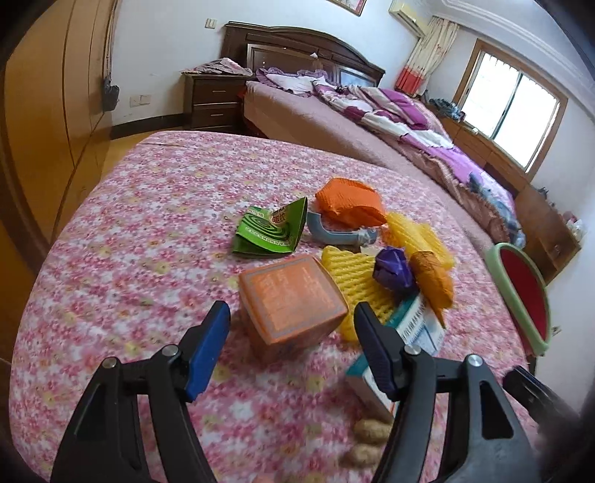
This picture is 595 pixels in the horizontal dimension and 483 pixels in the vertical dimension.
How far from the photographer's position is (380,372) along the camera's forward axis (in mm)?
73

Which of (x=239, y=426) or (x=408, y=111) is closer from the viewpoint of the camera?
(x=239, y=426)

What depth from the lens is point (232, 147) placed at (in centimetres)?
31.1

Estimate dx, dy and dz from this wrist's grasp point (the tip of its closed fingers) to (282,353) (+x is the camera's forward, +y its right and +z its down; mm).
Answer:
(-12, -7, 26)

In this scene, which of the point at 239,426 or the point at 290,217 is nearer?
the point at 239,426

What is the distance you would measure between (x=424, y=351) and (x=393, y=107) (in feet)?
5.926

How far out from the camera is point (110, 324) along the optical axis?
11.2 cm

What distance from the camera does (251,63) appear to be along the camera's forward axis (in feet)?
4.620

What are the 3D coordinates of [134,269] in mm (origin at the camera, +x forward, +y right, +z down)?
(146, -125, 19)

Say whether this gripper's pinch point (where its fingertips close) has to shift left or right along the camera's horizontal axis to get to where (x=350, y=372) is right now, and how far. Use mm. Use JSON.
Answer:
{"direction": "right", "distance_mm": 33}

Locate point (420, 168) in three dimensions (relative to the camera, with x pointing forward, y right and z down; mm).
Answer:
(840, 542, -334)

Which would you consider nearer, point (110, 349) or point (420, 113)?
point (110, 349)

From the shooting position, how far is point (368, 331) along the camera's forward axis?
0.092 meters

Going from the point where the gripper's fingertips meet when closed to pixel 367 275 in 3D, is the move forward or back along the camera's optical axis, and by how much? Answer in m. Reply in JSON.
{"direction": "forward", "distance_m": 0.051}

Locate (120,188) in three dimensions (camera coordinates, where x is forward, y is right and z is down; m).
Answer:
(0.200, -0.200, -0.066)

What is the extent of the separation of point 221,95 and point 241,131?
367mm

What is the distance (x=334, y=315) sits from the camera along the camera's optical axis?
114 mm

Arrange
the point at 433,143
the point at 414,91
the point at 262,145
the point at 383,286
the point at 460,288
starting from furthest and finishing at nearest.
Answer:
the point at 414,91
the point at 433,143
the point at 262,145
the point at 460,288
the point at 383,286

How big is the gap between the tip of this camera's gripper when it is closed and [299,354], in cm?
3.9

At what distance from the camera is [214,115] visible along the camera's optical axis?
4.719 ft

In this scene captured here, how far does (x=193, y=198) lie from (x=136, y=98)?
1.868 m

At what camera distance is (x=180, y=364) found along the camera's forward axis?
6.8cm

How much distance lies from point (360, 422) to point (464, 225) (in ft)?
2.500

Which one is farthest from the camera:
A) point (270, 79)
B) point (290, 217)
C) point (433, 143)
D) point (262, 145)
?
point (270, 79)

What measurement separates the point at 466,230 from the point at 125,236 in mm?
856

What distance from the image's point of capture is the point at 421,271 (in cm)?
15.8

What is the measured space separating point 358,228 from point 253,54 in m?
1.962
